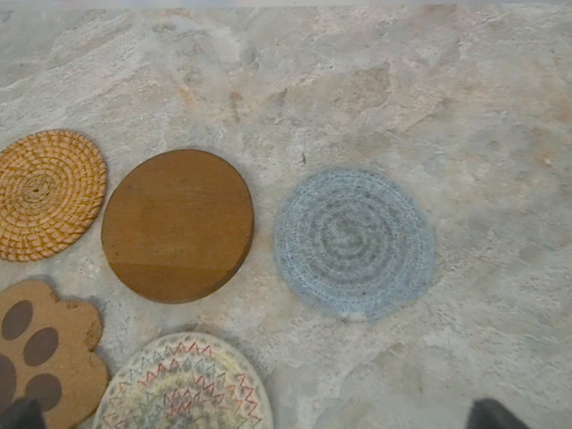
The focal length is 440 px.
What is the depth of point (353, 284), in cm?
28.7
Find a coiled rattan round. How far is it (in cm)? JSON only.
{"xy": [37, 202], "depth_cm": 33.9}
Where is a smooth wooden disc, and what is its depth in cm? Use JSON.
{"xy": [177, 230], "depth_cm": 31.1}
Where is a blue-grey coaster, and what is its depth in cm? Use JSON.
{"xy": [356, 255], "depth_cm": 29.6}
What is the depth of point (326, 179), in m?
0.33
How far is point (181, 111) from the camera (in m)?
0.37
